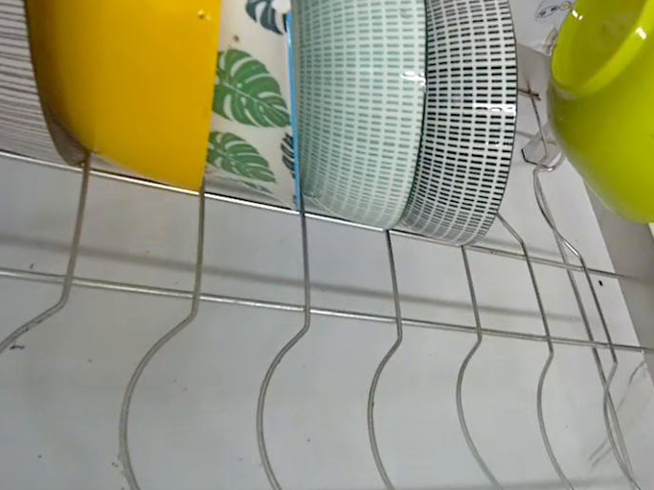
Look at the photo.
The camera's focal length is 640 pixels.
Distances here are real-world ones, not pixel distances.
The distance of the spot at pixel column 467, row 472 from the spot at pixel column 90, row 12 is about 21.0 cm.
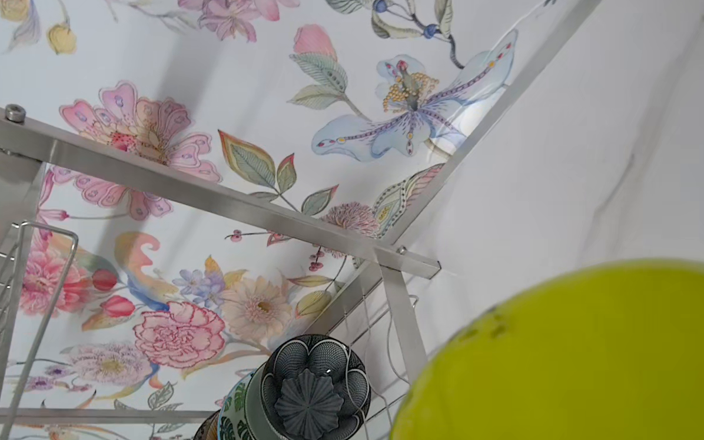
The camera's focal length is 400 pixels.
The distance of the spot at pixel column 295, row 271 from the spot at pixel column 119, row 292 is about 22.3 cm.
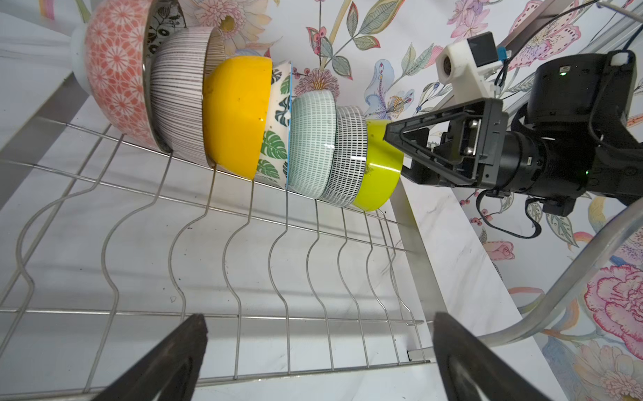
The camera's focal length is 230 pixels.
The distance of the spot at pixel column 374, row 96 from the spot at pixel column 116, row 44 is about 43.2 cm.
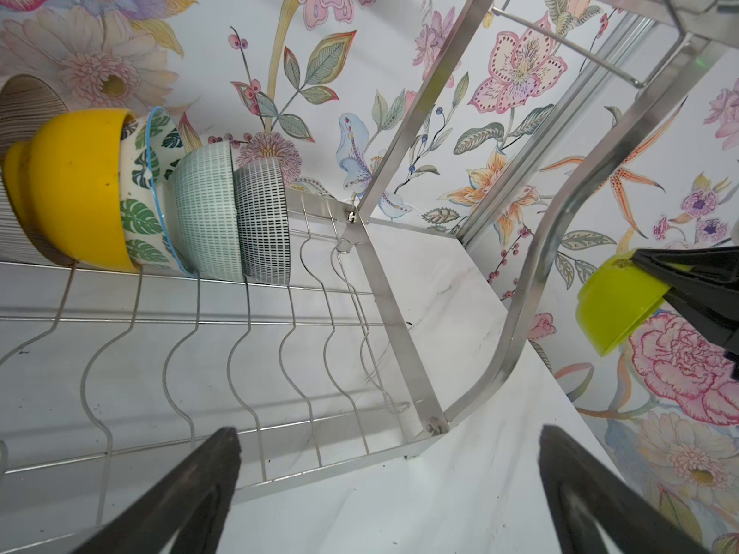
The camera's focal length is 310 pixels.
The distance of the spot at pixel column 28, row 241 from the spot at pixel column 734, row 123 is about 74.4 cm.
